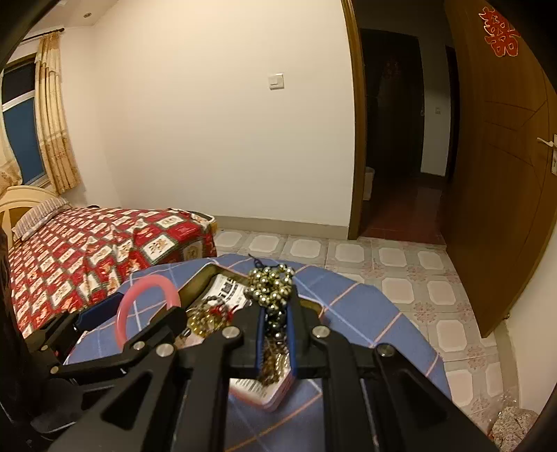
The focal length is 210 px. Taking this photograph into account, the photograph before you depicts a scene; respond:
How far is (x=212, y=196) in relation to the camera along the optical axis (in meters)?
1.587

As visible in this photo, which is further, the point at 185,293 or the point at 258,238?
the point at 258,238

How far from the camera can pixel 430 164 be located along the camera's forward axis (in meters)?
2.218

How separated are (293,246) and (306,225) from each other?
17.8cm

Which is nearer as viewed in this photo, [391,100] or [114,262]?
[114,262]

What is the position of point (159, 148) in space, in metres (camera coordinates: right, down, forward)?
(-0.925, -0.724, 1.463)

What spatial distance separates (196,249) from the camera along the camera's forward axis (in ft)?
1.909

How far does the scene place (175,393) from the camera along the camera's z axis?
51mm

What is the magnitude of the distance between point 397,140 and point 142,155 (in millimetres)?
2889

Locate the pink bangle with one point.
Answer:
[146, 282]

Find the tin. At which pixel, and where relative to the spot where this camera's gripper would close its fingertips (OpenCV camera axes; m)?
(197, 283), offset (-0.122, 0.039, 0.195)

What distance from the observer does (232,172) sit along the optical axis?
142.1cm

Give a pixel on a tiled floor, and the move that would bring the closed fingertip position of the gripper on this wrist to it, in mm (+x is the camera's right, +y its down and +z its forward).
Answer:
(383, 257), offset (713, 96, 1108)

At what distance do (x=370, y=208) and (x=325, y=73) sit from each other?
126.9 cm

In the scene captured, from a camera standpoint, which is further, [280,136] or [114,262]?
[280,136]

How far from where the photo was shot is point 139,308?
31.2 cm

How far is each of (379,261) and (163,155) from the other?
5.862 ft

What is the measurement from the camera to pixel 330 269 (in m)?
1.223

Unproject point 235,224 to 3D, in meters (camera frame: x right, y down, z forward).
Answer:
(-0.296, -0.100, 1.682)

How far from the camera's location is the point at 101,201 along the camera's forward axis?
177.2cm
